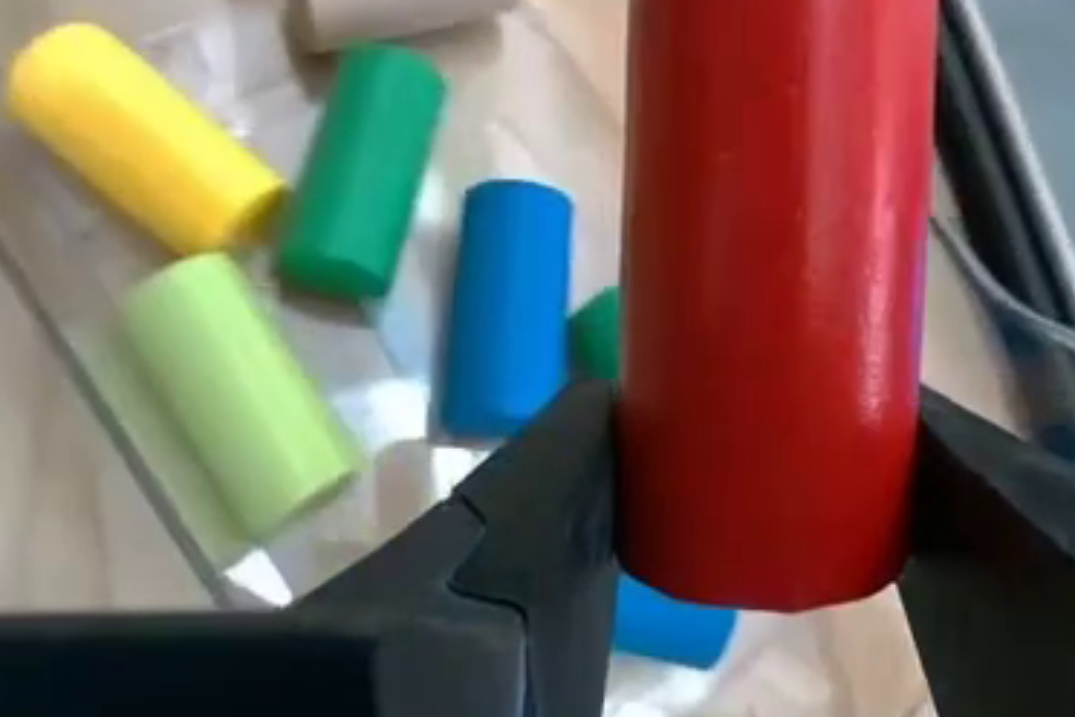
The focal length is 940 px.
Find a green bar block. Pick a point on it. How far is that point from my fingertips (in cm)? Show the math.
Where the fingertips would meet: pixel (759, 414), depth ≈ 10.9 cm
Green bar block: pixel (261, 426), depth ≈ 20.8 cm
Ahead = object depth - fingertip depth = 20.8 - 10.9 = 9.9 cm
Right of the fingertips ≈ -10.1 cm
Down from the fingertips ≈ 2.0 cm
Straight-line distance = sqrt(ahead^2 + right^2 + down^2) = sqrt(9.9^2 + (-10.1)^2 + 2.0^2) = 14.3 cm
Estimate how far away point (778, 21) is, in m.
0.08
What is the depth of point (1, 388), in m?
0.22
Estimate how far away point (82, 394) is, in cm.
22.4
